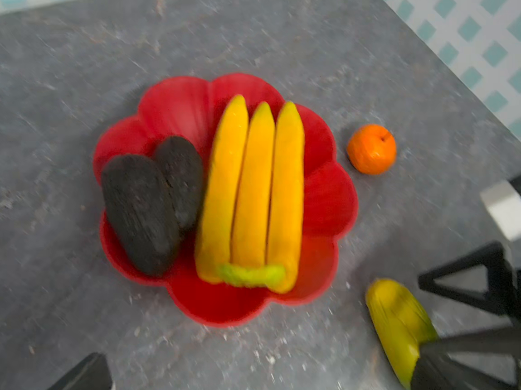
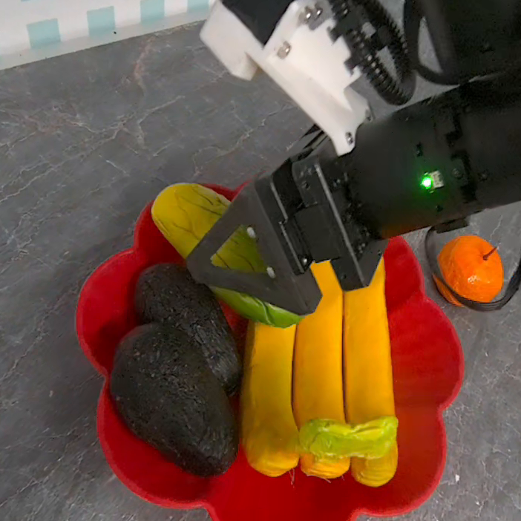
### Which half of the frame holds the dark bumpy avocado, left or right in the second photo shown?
Left.

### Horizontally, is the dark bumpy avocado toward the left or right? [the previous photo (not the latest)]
Left.

